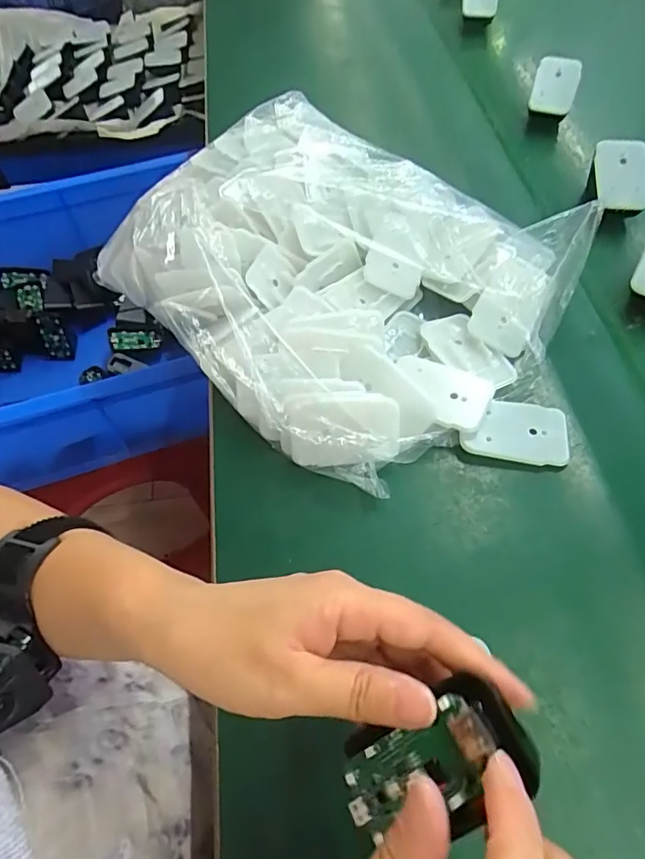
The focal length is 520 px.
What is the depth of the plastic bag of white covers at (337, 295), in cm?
39.5
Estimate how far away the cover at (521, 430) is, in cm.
33.7
